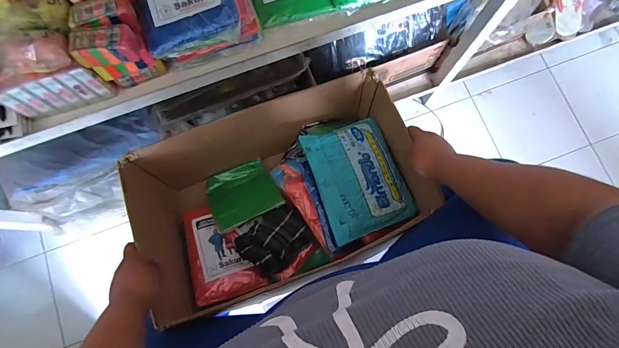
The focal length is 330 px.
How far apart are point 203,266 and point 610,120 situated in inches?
56.04

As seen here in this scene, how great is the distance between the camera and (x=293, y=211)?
2.309 ft

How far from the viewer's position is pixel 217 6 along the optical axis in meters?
0.48

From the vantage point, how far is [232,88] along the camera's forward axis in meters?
0.77

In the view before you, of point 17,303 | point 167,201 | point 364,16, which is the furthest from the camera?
point 17,303

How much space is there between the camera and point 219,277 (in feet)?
2.23

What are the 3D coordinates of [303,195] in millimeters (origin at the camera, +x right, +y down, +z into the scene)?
(-11, 45, 685)

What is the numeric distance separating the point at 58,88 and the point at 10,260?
0.98 meters

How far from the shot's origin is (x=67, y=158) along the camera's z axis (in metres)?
0.87

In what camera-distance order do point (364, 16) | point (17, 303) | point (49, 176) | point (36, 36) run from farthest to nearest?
1. point (17, 303)
2. point (49, 176)
3. point (364, 16)
4. point (36, 36)

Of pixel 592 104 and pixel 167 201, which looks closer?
pixel 167 201

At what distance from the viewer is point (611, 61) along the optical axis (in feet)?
3.99

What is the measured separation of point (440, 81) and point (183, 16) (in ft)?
2.65

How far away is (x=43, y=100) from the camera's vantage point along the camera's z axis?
50.8cm

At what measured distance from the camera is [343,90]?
0.69 metres

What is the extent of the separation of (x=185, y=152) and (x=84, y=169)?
379 mm

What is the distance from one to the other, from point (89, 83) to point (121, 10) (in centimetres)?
12.1

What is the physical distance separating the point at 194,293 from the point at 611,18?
1521mm

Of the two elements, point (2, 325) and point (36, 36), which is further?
point (2, 325)

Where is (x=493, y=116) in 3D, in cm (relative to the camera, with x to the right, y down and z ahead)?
(65.5, -20.4, 116.5)

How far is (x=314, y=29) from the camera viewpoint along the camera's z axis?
573 mm

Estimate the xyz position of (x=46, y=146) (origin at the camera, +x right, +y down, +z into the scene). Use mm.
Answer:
(-656, -69, 845)

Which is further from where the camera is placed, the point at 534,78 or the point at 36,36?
the point at 534,78
